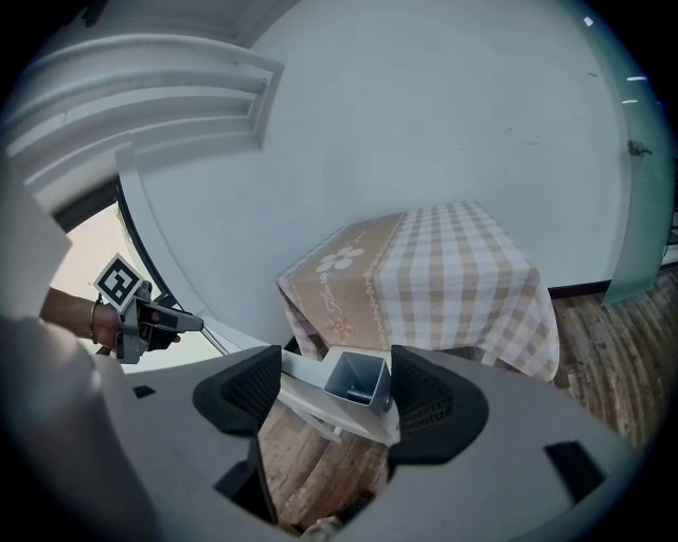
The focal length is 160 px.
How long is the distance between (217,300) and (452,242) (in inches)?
45.03

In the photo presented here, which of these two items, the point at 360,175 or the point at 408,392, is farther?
the point at 360,175

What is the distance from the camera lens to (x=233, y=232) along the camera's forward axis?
0.941 meters

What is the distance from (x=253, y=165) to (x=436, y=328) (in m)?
1.509

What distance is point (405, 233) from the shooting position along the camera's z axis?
21.62 inches

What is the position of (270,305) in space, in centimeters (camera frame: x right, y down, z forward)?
(-48.6, 26.8, 113.2)

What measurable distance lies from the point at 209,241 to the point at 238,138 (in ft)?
2.886

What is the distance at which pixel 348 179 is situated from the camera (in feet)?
3.027

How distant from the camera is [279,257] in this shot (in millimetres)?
1226

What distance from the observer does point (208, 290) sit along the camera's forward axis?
2.569ft

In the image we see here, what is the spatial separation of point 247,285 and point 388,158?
1.161m

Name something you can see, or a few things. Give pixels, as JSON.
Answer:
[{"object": "glass panel", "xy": [647, 211]}]

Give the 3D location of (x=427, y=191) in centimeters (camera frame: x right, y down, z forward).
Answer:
(49.0, -42.1, 74.1)

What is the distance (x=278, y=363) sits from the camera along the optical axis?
83 mm

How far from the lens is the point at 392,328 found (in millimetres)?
444

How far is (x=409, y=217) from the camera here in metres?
0.695

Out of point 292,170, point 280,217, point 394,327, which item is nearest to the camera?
point 394,327

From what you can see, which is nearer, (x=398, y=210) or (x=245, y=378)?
(x=245, y=378)
